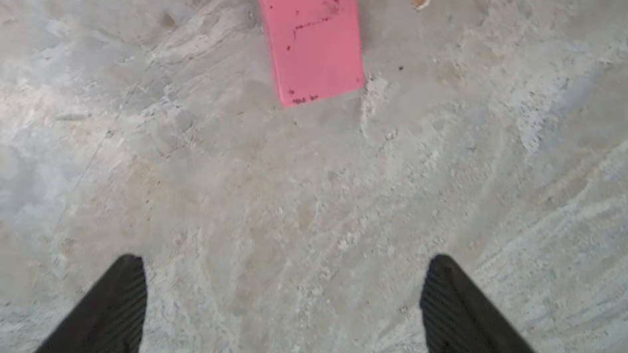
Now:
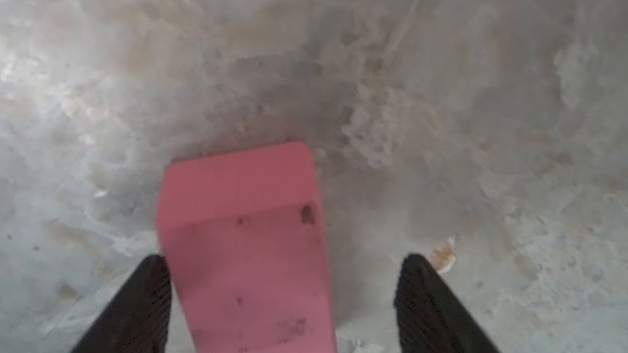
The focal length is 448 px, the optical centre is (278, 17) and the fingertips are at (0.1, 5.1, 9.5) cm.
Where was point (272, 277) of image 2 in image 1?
out of view
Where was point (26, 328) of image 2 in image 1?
[135, 58]
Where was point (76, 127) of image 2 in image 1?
out of view
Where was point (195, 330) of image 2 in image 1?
[267, 5]
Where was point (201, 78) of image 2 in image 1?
out of view
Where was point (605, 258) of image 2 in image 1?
out of view
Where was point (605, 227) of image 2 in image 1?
out of view
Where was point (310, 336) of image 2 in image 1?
[342, 16]
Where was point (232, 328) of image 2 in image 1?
[292, 5]
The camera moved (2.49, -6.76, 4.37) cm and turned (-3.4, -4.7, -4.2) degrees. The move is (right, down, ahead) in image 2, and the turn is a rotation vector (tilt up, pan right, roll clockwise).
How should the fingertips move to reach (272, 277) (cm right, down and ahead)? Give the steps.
Match in image 1: out of view, so can't triangulate
Depth ≈ 8.3 cm
Right of the camera ≈ -0.1 cm
Down from the camera ≈ 4.5 cm
Offset = (right, down, depth) − fingertips = (-0.1, 4.5, 8.3) − (0.1, 5.1, 9.5) = (-0.2, -0.6, -1.2) cm
Is that point where the fingertips would close? maybe
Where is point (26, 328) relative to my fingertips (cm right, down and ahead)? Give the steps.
Match in image 1: (135, 58)
Lens distortion: small
Corrected for the turn = (135, 58) rotated by (3.4, 4.7, 4.2) degrees = (173, 22)
Parallax in y = 22 − 328 = -306 px
Pixels from centre = 22 − 17 = 5 px
Depth = (focal length × move down − pixels from centre × move ahead) ÷ parallax = (448 × (-6.76) − 5 × 4.37) ÷ (-306) = (-3028.48 − 21.85) ÷ (-306) = -3050.33 ÷ (-306) = 10.0 cm
Right of the camera ≈ -5.6 cm
Down from the camera ≈ 6.4 cm
Offset = (right, down, depth) − fingertips = (-5.6, 6.4, 10.0) − (0.1, 5.1, 9.5) = (-5.7, 1.3, 0.5) cm
Is that point where the fingertips would close? no
